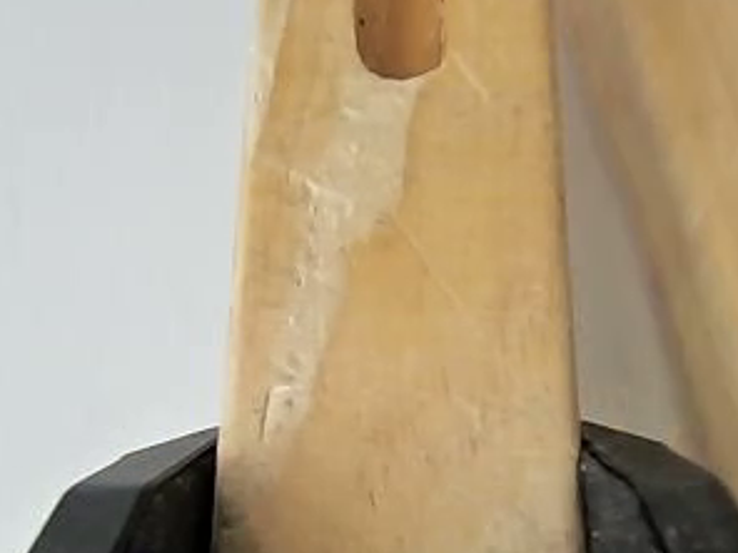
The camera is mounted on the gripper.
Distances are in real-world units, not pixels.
Measured point to point, point (594, 521) and point (297, 222) are 2 in apart.
The direct distance between point (542, 499) and point (320, 133) works out to 2 in.
Looking through the camera, point (320, 133) is about 4 in away.
